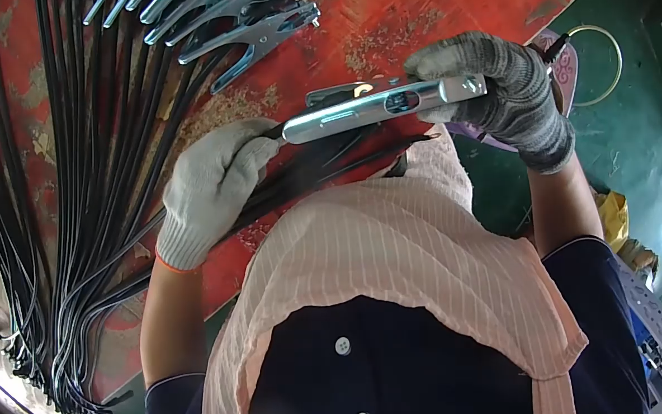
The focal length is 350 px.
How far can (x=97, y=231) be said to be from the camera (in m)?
0.411

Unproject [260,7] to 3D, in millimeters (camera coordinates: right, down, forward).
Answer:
(-64, -183, 273)

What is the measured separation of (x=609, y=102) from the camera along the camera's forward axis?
1.052 metres

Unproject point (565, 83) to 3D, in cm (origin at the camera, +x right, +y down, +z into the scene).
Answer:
(52.8, -27.3, 60.6)

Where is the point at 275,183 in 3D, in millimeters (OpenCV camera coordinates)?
(-62, -26, 385)

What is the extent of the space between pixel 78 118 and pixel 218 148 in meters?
0.252

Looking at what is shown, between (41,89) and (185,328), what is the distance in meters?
0.376

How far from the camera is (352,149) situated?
1.206 ft

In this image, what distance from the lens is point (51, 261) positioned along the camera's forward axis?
45.0 cm

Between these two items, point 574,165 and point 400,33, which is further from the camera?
point 400,33

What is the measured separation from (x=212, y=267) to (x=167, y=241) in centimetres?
17.5

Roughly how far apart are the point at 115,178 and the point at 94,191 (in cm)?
4.5

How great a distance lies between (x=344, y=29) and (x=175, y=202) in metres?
0.227

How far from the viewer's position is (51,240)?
43.0 centimetres

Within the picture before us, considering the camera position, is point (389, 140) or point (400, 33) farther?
point (389, 140)

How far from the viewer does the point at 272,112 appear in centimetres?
34.6

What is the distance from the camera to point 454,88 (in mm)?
198

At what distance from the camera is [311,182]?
15.21 inches

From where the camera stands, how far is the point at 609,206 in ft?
3.399

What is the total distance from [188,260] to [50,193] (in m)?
0.335
